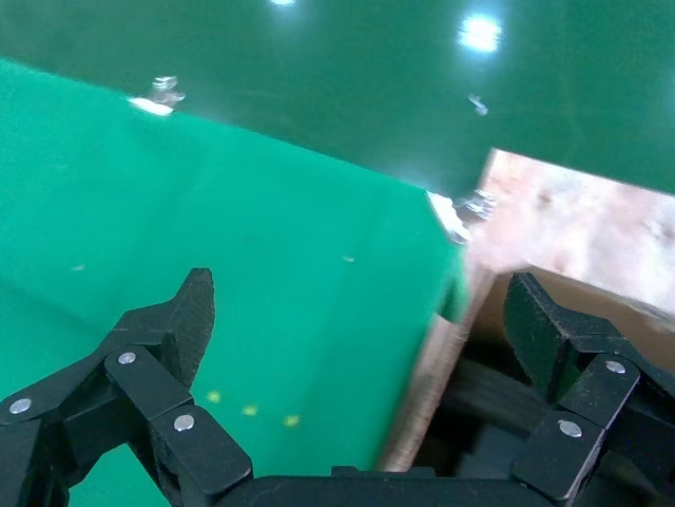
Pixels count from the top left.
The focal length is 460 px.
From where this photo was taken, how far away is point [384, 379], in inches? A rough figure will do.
18
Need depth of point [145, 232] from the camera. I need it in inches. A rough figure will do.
22
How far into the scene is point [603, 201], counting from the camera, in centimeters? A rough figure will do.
46
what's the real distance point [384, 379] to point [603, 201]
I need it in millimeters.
281
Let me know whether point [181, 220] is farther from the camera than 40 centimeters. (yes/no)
yes
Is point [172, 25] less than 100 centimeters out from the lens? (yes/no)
yes
